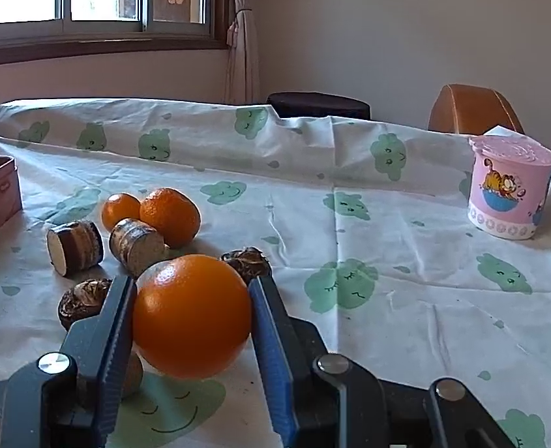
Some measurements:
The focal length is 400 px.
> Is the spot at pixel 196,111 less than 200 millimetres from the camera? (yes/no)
No.
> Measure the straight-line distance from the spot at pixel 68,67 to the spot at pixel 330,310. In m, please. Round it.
It comes to 1.54 metres.
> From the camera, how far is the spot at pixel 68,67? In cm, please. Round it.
Maybe 134 centimetres.
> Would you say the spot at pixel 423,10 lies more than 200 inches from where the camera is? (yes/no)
No.
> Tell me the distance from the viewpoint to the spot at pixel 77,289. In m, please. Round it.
Roughly 0.20 metres from the viewpoint.
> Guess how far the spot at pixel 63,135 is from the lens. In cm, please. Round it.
48 centimetres from the camera.
